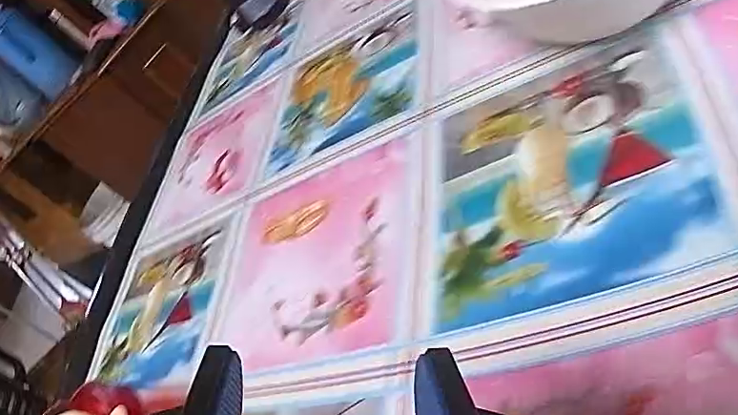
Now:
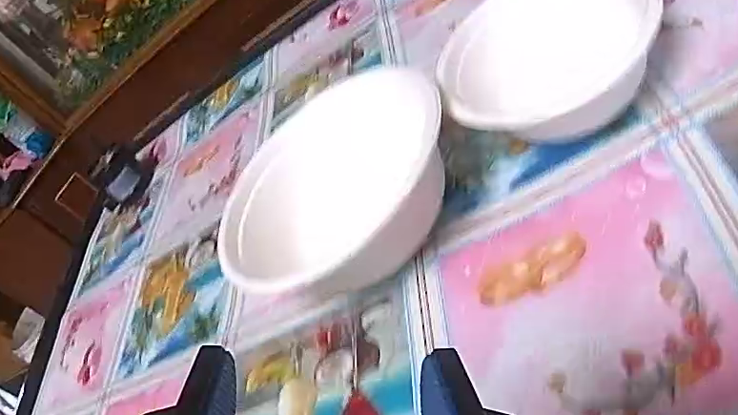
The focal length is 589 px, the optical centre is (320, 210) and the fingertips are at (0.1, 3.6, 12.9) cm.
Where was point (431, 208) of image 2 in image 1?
out of view
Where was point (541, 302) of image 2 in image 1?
out of view
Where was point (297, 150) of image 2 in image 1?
out of view
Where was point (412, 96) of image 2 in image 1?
out of view
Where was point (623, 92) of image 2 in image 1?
out of view
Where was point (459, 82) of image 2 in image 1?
out of view
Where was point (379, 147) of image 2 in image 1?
out of view
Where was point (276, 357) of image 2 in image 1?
[504, 113]
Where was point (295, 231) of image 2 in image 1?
out of view
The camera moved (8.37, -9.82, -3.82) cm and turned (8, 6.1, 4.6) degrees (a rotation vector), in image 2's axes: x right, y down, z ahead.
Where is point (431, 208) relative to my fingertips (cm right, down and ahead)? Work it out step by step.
In image 1: out of view, so can't triangulate
Estimated depth ≈ 28.8 cm
Right of the camera = (x - centre x) * depth / focal length = (431 - 320) * 28.8 / 589 = 5.4 cm
Down from the camera = (y - centre y) * depth / focal length = (208 - 210) * 28.8 / 589 = -0.1 cm
Offset = (right, down, depth) - fingertips = (5.4, -0.1, 28.8) - (0.1, 3.6, 12.9) = (5.3, -3.7, 15.9) cm
Between the fingers? no
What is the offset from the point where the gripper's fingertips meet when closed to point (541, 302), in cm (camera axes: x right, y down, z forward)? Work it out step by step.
In image 1: out of view, so can't triangulate
Estimated depth ≈ 23.8 cm
Right of the camera ≈ 9.5 cm
Down from the camera ≈ 4.0 cm
Offset = (right, down, depth) - fingertips = (9.5, 4.0, 23.8) - (0.1, 3.6, 12.9) = (9.4, 0.4, 10.9) cm
Between the fingers? no
